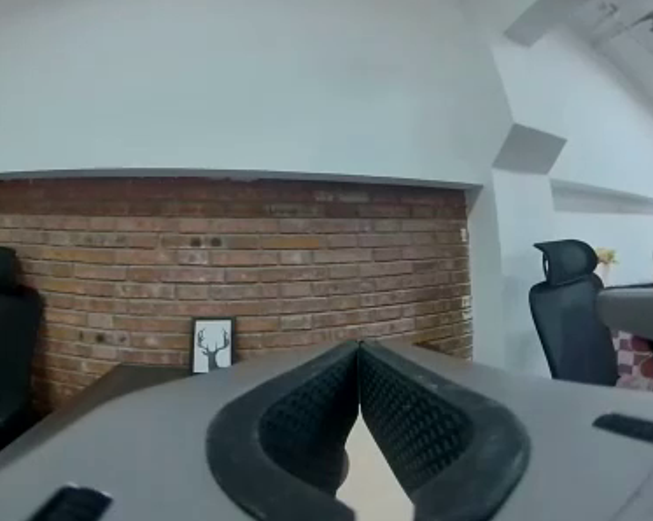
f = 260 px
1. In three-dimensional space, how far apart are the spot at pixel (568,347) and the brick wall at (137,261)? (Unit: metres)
1.496 m
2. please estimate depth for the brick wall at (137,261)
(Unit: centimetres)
85.1 cm
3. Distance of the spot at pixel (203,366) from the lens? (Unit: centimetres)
83.3 cm
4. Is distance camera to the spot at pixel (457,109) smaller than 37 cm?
nope
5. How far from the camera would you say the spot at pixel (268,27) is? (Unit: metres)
0.774 m
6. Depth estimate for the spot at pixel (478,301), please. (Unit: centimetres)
105.9 cm
